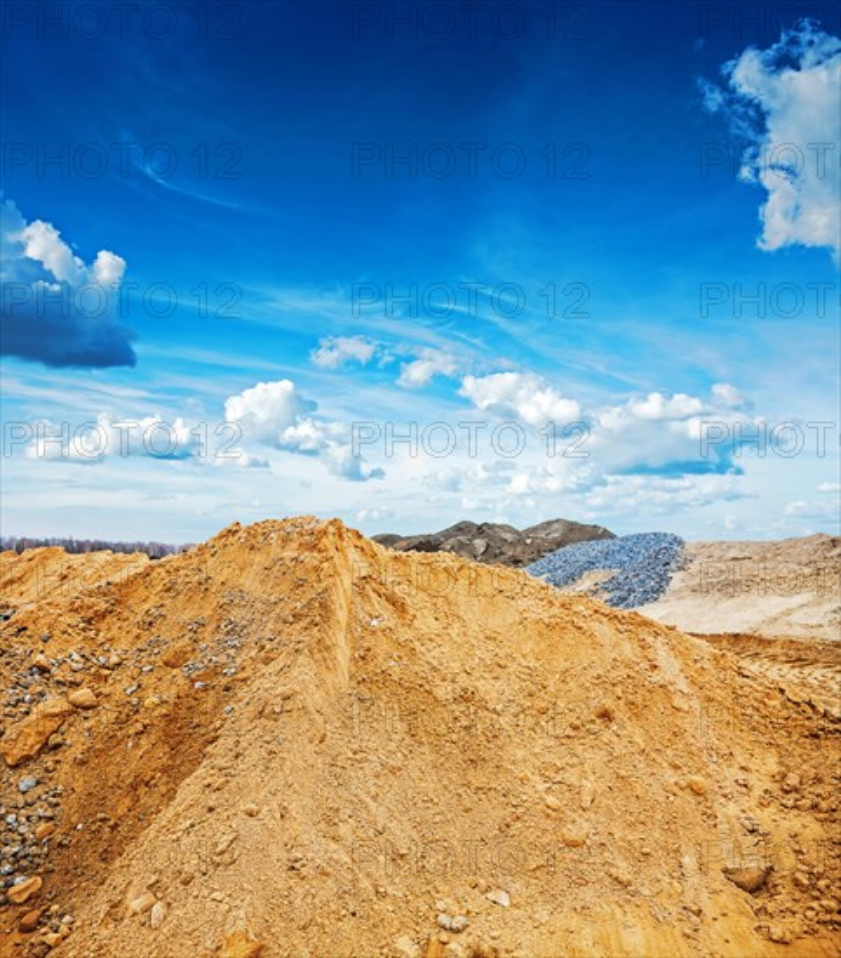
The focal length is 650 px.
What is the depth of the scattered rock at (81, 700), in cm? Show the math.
Opposite edges: (67, 698), (97, 698)
True size ≈ 34.3 cm
Size in the image = 97 − 67 = 30 px
Distance = focal length × true size / size in the image = 650 × 34.3 / 30 = 743.2 cm
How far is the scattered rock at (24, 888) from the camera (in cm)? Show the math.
Opposite edges: (8, 900), (42, 879)
True size ≈ 37.5 cm
Size in the image = √((42 − 8)² + (900 − 879)²) = 40 px
Distance = focal length × true size / size in the image = 650 × 37.5 / 40 = 609.4 cm
